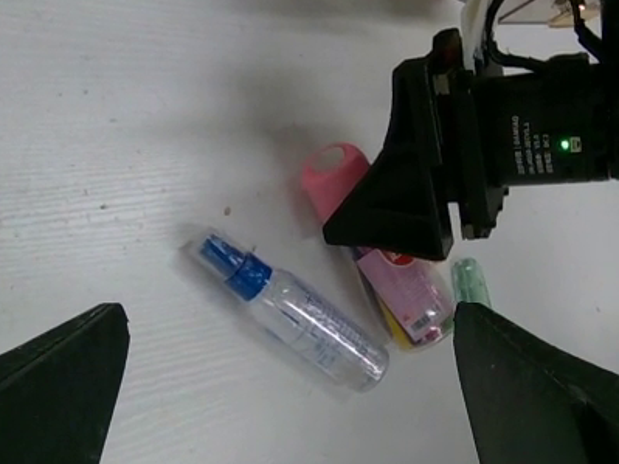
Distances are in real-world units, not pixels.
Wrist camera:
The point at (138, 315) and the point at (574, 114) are 23 cm apart.
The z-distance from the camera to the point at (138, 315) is 31 cm.
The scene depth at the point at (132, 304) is 31 cm.
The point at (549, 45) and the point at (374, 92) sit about 25 cm from each other.
